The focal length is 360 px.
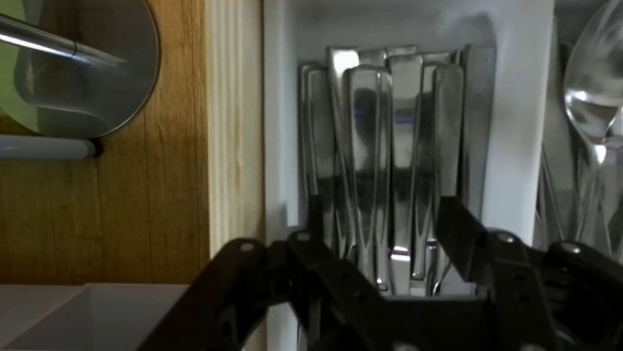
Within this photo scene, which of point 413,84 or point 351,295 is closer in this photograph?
point 351,295

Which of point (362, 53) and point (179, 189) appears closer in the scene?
point (362, 53)

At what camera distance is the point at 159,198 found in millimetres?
941

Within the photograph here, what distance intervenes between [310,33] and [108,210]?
954 millimetres

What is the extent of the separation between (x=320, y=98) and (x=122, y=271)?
3.255 feet

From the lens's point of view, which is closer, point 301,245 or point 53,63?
point 301,245

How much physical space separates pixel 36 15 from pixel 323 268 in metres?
1.144

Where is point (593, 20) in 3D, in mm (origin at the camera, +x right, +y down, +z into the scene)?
(136, -76, 174)

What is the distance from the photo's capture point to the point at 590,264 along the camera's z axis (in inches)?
4.22

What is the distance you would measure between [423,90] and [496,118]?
1.57 inches

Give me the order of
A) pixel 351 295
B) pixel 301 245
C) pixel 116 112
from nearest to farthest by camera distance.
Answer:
pixel 351 295 < pixel 301 245 < pixel 116 112

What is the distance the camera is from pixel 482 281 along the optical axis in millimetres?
123

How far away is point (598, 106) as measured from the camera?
0.596 feet

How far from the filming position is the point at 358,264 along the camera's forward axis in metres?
0.200

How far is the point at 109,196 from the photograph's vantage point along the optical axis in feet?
3.096

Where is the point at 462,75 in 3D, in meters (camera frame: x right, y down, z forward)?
(0.076, -0.052, 0.184)

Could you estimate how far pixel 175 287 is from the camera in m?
0.866

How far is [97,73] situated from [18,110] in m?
0.235

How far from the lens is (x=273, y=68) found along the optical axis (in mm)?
159

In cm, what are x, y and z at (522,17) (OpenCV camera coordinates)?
(9.7, -7.5, 16.8)

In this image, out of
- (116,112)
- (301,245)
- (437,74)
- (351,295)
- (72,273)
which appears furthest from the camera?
(72,273)

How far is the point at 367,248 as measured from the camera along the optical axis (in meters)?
0.199
